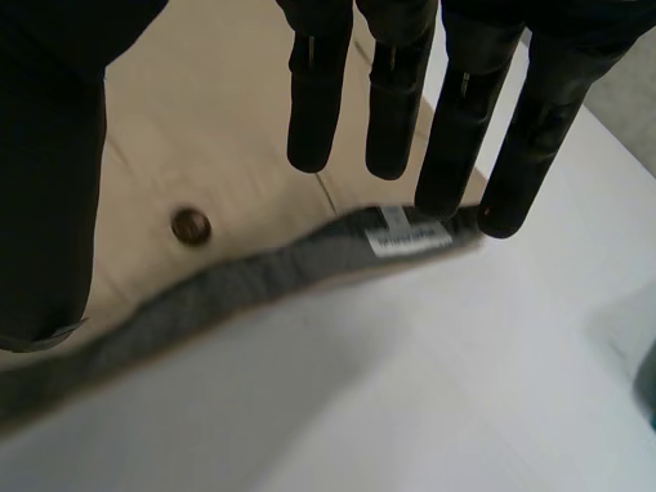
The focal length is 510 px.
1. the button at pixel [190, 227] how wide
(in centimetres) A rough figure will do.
The true width of the button at pixel [190, 227] is 2 centimetres.
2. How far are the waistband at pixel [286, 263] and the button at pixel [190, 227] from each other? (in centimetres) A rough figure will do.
A string stretched from the waistband at pixel [286, 263] to the button at pixel [190, 227] would measure 5 centimetres.
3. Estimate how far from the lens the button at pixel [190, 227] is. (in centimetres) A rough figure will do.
The estimated depth of the button at pixel [190, 227] from the camera is 24 centimetres.
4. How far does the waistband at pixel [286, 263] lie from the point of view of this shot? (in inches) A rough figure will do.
The range from the camera to the waistband at pixel [286, 263] is 10 inches.
